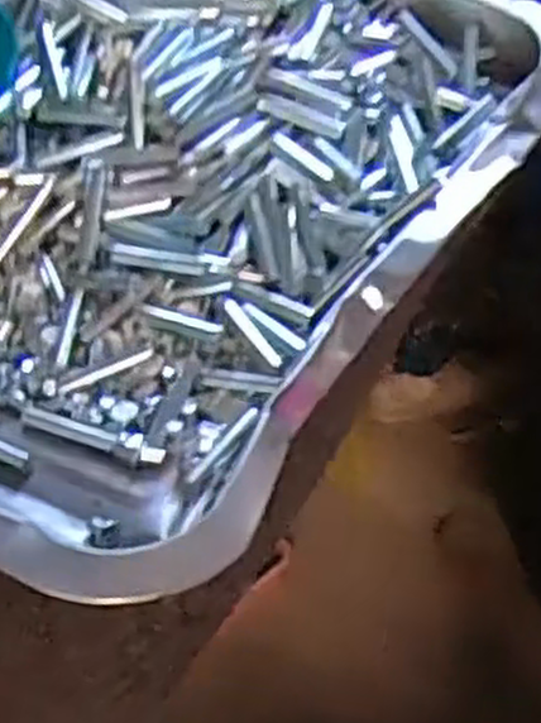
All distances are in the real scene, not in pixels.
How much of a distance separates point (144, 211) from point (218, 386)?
6.1 cm

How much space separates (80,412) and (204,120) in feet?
0.322

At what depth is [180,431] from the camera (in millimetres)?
263

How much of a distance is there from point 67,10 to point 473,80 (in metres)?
0.131

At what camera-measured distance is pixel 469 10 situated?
13.79 inches

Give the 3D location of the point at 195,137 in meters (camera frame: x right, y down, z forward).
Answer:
(-0.020, -0.063, 0.311)

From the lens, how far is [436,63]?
0.342 metres

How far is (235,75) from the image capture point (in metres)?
0.324

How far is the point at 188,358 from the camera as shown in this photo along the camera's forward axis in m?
0.279

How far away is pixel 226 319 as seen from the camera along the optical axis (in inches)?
11.10

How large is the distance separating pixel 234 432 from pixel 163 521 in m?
0.030

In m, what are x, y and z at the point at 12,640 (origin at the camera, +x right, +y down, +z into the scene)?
(-0.064, 0.070, 0.246)

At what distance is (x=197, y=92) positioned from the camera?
1.046 ft

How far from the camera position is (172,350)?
28.1 centimetres

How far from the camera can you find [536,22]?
0.341 meters

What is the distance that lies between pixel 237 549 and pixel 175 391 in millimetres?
68

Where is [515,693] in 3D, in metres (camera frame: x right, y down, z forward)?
(0.206, 0.280, 0.785)
